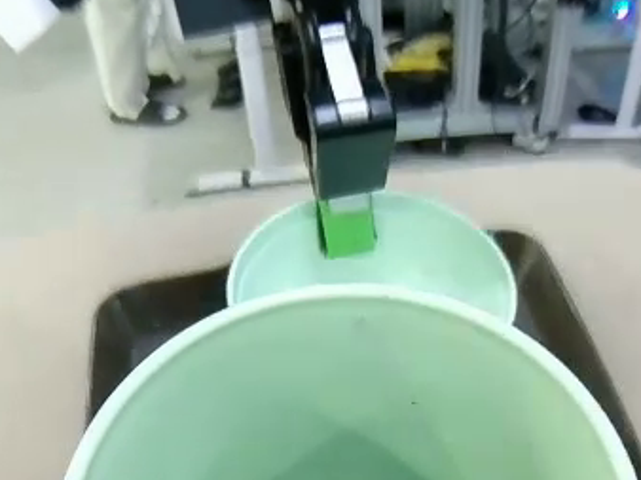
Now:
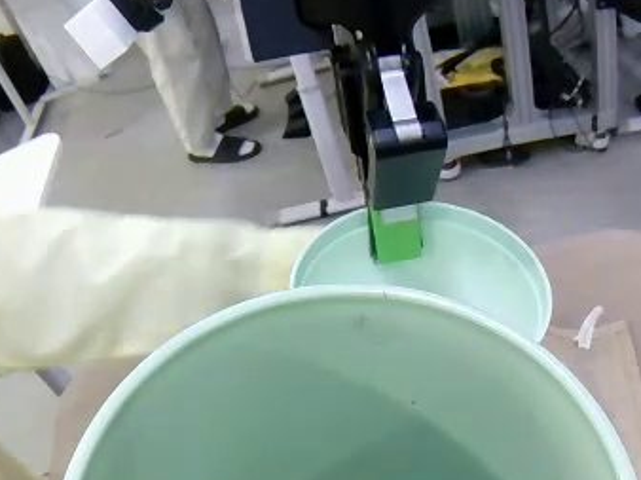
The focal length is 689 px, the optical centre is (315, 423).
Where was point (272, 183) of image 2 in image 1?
[195, 149]
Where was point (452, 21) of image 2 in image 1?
[400, 7]
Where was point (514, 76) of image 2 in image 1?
[461, 65]
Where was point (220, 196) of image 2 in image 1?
[142, 158]
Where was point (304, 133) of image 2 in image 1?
[233, 104]
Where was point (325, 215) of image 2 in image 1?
[247, 186]
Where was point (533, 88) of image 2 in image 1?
[479, 78]
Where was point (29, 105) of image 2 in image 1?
out of view
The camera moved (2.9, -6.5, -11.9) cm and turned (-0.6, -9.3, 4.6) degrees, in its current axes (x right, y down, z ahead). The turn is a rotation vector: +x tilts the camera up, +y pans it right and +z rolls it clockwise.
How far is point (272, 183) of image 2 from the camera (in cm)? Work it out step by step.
Same point in image 1: (195, 149)
Lens distortion: too large to triangulate
Depth by eye ≈ 215.5 cm
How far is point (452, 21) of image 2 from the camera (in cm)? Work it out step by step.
Same point in image 1: (400, 7)
Lens distortion: too large to triangulate
Depth by eye ≈ 208.5 cm
